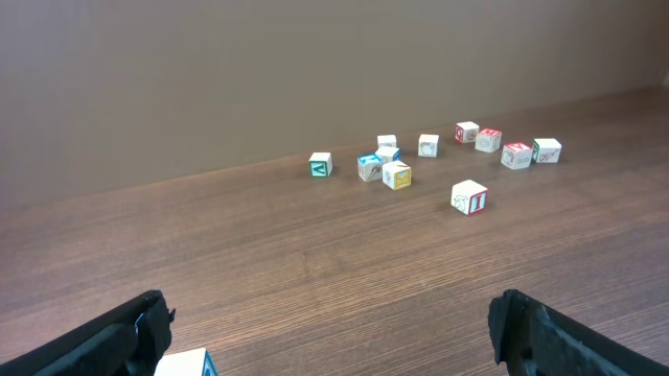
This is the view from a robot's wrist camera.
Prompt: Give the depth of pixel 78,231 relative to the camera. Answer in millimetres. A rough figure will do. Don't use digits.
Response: four hundred sixty-eight millimetres

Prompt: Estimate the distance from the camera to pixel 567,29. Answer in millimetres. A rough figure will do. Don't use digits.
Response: six hundred sixty-five millimetres

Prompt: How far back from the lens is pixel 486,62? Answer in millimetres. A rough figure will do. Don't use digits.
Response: six hundred fifty-one millimetres

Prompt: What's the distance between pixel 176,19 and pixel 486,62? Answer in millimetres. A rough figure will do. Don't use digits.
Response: five hundred forty-seven millimetres

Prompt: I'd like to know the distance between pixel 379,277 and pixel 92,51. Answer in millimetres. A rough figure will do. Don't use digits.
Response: four hundred ninety-nine millimetres

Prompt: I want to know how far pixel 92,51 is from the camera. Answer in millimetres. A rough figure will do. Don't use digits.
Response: four hundred seventy-four millimetres

